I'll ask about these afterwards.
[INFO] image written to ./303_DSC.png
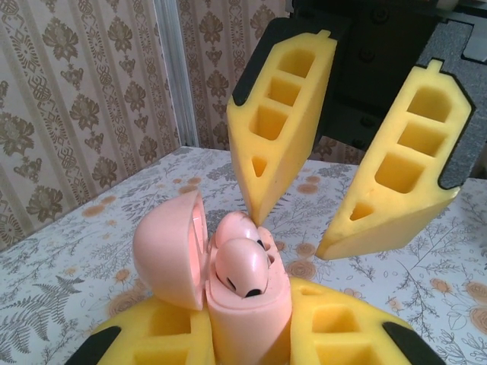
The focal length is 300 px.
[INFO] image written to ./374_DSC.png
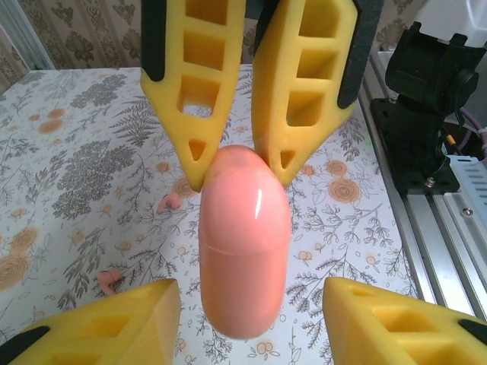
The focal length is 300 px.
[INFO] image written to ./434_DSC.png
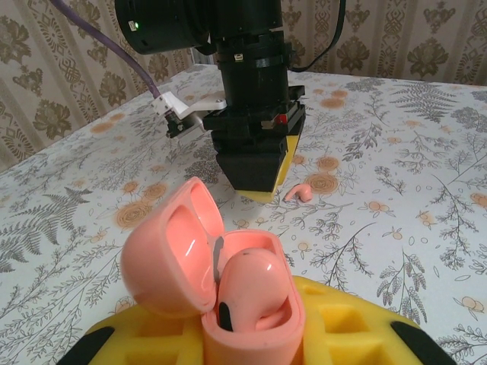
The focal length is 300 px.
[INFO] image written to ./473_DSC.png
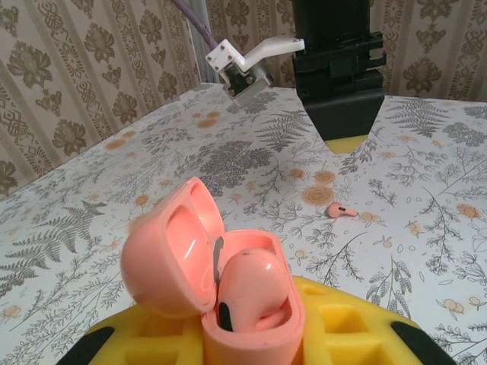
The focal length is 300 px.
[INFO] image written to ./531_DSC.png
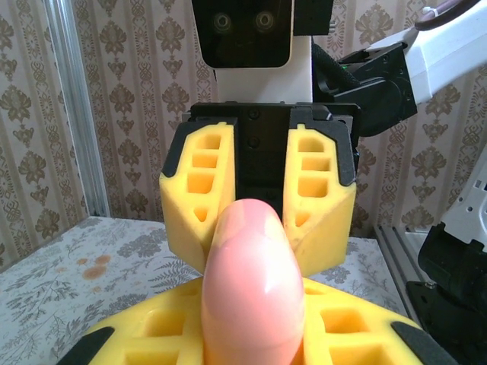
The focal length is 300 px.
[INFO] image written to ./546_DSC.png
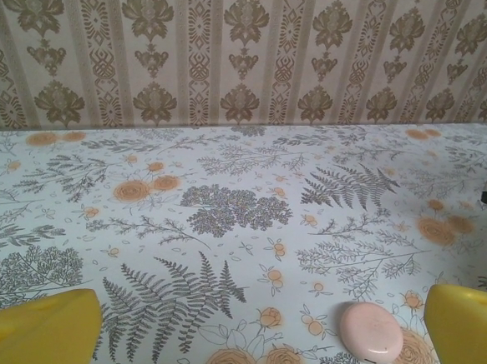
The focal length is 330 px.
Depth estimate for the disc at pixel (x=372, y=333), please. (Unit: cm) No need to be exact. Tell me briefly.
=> Depth: 25 centimetres.
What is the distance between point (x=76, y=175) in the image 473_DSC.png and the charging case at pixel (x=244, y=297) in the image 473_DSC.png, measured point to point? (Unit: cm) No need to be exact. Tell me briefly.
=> Around 52 centimetres, point to point.
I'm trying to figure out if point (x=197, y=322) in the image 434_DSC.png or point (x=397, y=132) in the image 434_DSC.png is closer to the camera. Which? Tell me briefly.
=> Should be point (x=197, y=322) in the image 434_DSC.png.
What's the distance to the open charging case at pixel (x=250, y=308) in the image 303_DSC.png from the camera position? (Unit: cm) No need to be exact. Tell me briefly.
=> I'd say 6 centimetres.
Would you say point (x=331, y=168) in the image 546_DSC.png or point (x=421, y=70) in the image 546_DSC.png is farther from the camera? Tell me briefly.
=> Point (x=421, y=70) in the image 546_DSC.png is deeper.
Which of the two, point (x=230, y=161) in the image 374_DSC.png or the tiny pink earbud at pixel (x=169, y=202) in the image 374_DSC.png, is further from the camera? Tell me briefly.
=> That's the tiny pink earbud at pixel (x=169, y=202) in the image 374_DSC.png.
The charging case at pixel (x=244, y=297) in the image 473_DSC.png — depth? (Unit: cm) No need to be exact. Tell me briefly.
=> Looks like 6 centimetres.
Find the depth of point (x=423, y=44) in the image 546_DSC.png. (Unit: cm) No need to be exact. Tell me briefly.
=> The camera is 57 centimetres from point (x=423, y=44) in the image 546_DSC.png.
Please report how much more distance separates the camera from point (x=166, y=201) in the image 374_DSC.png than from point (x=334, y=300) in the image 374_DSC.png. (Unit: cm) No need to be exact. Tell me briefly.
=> About 29 centimetres further away.
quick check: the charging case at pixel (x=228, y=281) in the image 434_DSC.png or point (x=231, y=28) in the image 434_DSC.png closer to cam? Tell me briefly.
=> The charging case at pixel (x=228, y=281) in the image 434_DSC.png, it seems.
